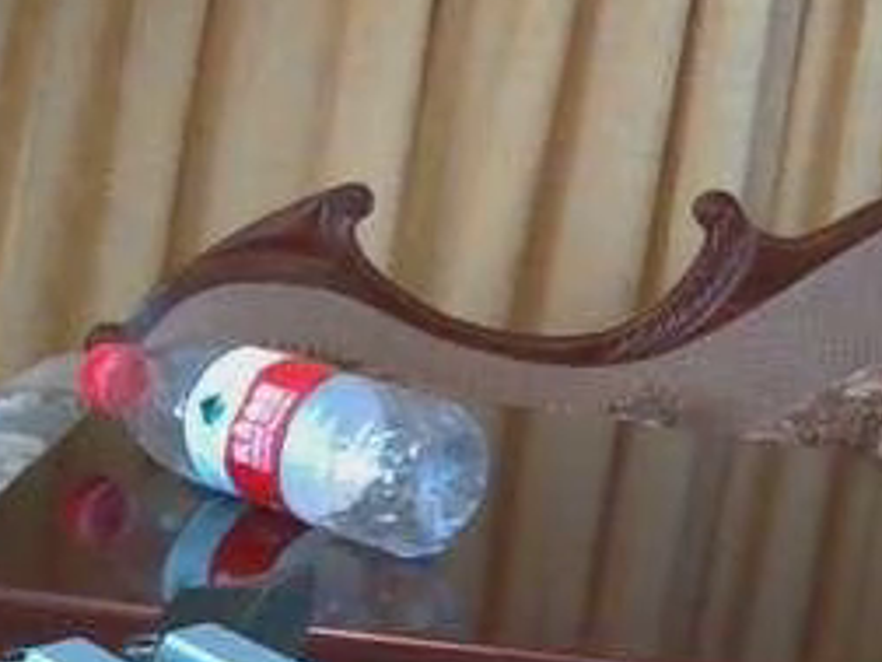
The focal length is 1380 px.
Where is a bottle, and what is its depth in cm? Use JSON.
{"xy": [379, 464], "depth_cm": 53.8}
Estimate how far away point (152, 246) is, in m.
2.530
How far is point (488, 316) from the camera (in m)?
2.603
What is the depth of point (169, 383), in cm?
59.7
